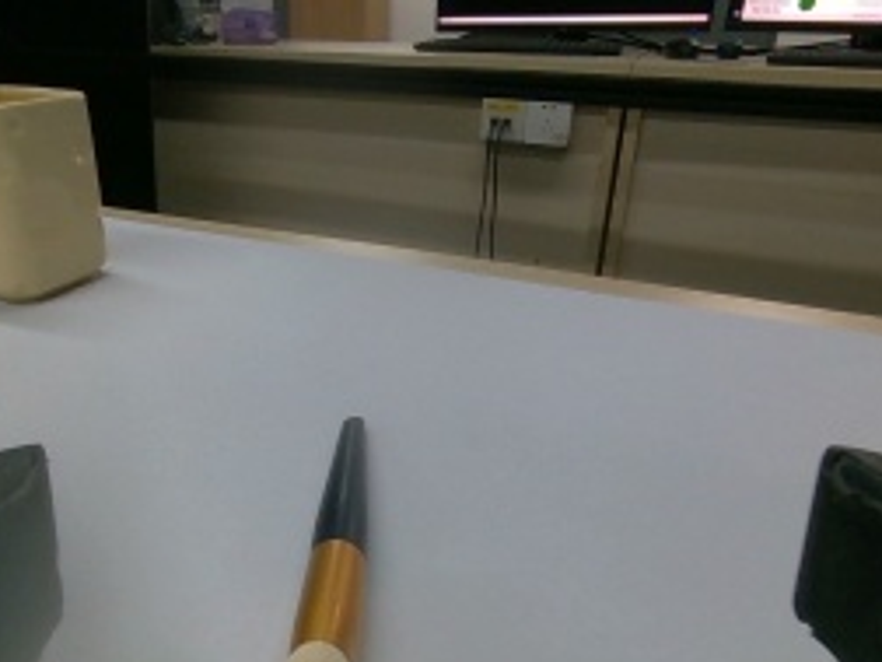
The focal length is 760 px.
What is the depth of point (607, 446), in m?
0.301
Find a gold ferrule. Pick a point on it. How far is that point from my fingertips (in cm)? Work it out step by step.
Where the fingertips would meet: pixel (414, 463), depth: about 11.2 cm
Gold ferrule: pixel (327, 621), depth: about 19.1 cm
Ahead = object depth - fingertip depth = 19.1 - 11.2 = 7.9 cm
Right of the fingertips: about -1.6 cm
Down from the fingertips: about 4.5 cm
Total distance = sqrt(ahead^2 + right^2 + down^2) = sqrt(7.9^2 + (-1.6)^2 + 4.5^2) = 9.2 cm
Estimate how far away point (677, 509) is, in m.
0.263
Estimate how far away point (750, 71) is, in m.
1.202
